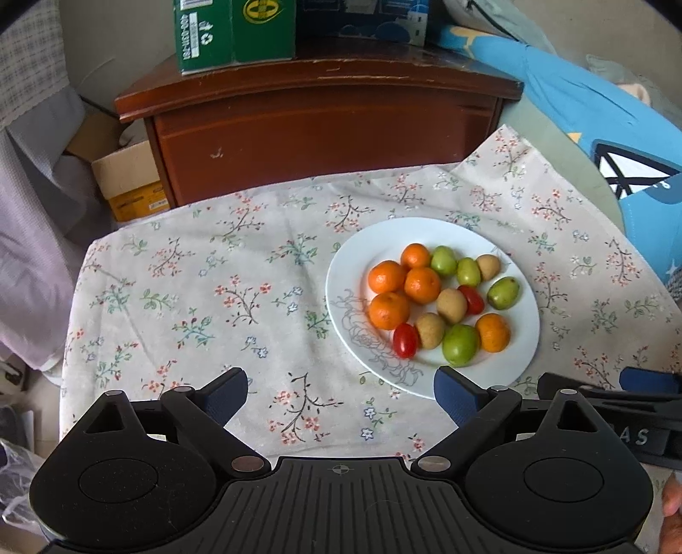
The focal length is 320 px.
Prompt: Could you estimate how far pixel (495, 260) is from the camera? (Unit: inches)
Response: Somewhere near 11.5 in.

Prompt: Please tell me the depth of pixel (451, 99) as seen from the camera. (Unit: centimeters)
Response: Pixel (451, 99) sits about 33.7 cm away.

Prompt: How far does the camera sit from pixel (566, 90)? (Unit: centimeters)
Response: 25.8 cm from the camera.

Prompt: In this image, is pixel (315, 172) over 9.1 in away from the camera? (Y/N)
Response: Y

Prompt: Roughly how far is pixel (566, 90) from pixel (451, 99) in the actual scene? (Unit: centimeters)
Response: Looks like 15.7 cm.

